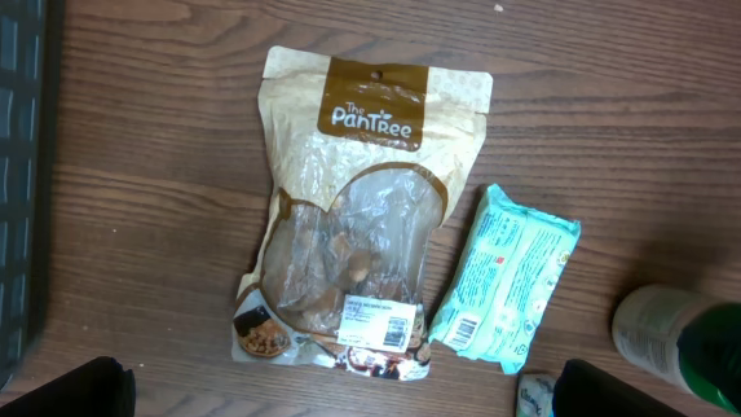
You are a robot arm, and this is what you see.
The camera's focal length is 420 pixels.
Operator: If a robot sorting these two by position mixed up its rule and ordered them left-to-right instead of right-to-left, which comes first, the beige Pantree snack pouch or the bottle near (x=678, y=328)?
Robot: the beige Pantree snack pouch
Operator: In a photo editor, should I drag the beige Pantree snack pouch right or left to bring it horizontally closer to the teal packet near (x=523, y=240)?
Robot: right
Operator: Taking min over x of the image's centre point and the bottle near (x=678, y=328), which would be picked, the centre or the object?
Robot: the centre
